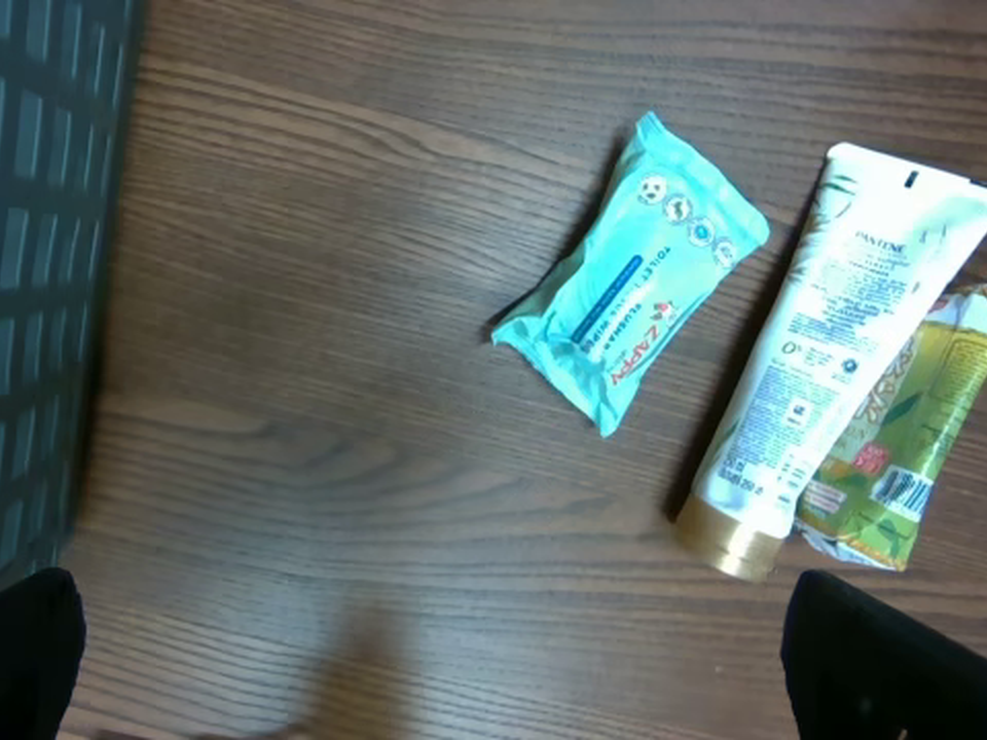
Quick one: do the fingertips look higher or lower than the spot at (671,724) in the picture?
Higher.
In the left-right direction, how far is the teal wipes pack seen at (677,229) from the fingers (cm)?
right by 11.7
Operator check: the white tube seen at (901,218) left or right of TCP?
right
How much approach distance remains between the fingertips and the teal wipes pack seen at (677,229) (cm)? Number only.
23.2
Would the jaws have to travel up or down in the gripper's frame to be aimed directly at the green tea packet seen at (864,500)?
down
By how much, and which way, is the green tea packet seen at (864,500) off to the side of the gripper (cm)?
right by 20.2
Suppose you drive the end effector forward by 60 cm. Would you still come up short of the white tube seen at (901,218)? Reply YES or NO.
NO.
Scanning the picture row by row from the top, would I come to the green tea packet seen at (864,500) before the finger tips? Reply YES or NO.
YES.
